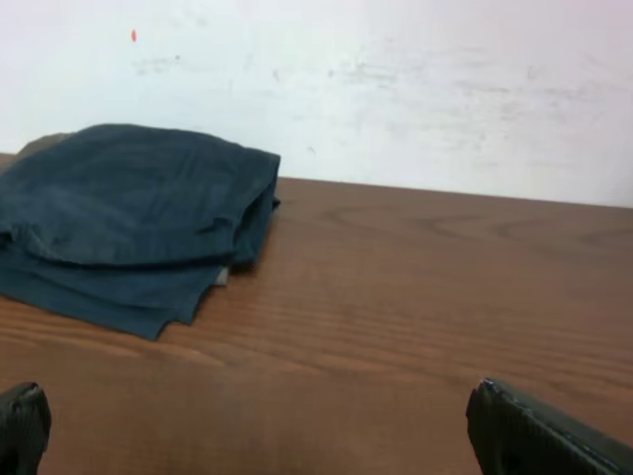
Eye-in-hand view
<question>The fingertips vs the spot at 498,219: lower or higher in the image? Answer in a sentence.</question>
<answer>The fingertips are lower in the image.</answer>
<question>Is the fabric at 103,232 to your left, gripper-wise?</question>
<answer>yes</answer>
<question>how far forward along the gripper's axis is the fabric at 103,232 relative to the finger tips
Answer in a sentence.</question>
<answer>Along where the gripper points, the separation between its tips and the fabric at 103,232 is 27.9 centimeters.</answer>
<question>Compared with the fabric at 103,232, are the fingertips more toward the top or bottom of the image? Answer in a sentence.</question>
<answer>The fingertips are closer to the bottom edge than the fabric at 103,232.</answer>
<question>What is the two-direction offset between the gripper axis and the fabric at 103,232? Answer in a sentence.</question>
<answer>To center the fabric at 103,232 on the tool axis, the gripper moves 13.5 centimeters left and 8.5 centimeters down.</answer>
